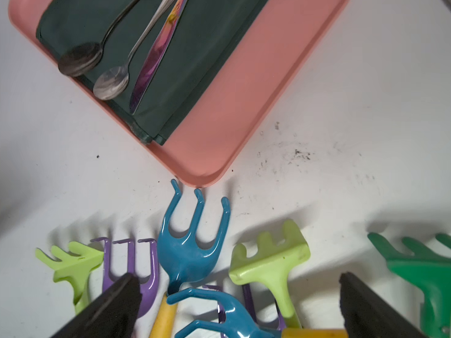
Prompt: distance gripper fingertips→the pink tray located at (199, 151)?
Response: Distance is 155 mm.

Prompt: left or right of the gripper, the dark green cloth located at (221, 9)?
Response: Left, judging by the image.

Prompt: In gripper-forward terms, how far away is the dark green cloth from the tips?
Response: It's 213 mm.

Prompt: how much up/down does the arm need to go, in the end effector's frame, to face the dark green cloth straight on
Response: Moving 130 mm up aligns it.

